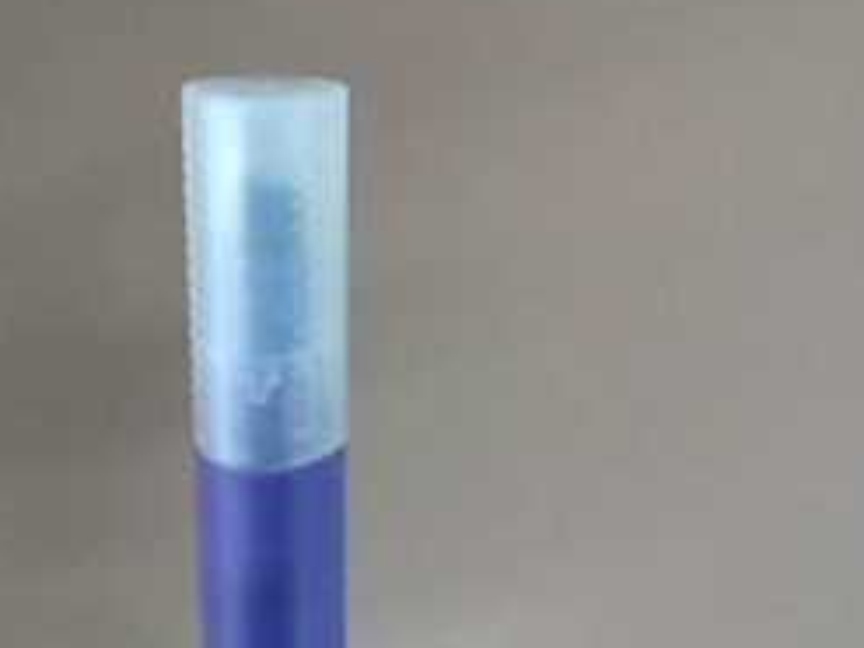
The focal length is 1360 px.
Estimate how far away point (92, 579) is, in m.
0.391
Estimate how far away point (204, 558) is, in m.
0.142
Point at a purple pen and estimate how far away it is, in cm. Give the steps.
Location: (267, 141)
Edges: (204, 630), (341, 630)
Size in pixels = 341 - 204 = 137 px
Real size ≈ 1.4 cm
Distance from the camera = focal length × real size / size in pixels = 1360 × 1.4 / 137 = 13.9 cm
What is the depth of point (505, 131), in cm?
35.4
